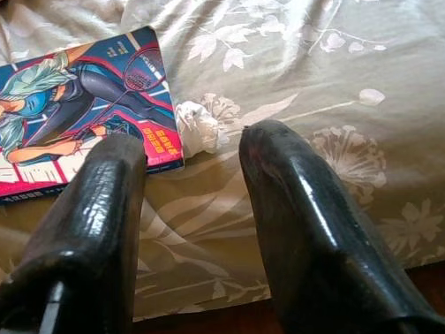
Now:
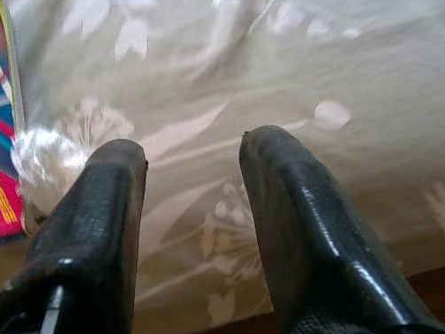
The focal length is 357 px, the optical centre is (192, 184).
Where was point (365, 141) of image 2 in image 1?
[398, 112]
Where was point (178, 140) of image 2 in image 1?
[269, 114]
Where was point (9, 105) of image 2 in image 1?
[167, 93]
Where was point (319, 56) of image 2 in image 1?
[358, 63]
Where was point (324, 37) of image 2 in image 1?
[360, 52]
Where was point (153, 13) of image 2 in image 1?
[245, 45]
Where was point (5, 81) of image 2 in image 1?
[163, 81]
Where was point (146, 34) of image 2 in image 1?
[242, 57]
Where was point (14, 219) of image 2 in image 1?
[176, 152]
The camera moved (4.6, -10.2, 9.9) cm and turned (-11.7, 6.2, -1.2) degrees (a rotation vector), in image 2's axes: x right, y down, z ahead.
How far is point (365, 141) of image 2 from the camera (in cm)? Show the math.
Same point in image 1: (398, 112)
Lens distortion: small
Corrected for the turn = (398, 112) rotated by (11.7, -6.2, 1.2) degrees = (362, 42)
Parallax in y = 42 - 141 = -99 px
Pixels from centre = 42 - 184 = -142 px
Depth = (focal length × move down - pixels from centre × move ahead) / parallax = (357 × (-10.2) - (-142) × 9.9) / (-99) = (-3641.4 - (-1405.8)) / (-99) = -2235.6 / (-99) = 22.6 cm
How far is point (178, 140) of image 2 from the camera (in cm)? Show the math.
Same point in image 1: (269, 114)
Lens distortion: small
Corrected for the turn = (269, 114) rotated by (11.7, -6.2, 1.2) degrees = (235, 37)
Parallax in y = 37 - 140 = -103 px
Pixels from centre = 37 - 184 = -147 px
Depth = (focal length × move down - pixels from centre × move ahead) / parallax = (357 × (-10.2) - (-147) × 9.9) / (-103) = (-3641.4 - (-1455.3)) / (-103) = -2186.1 / (-103) = 21.2 cm
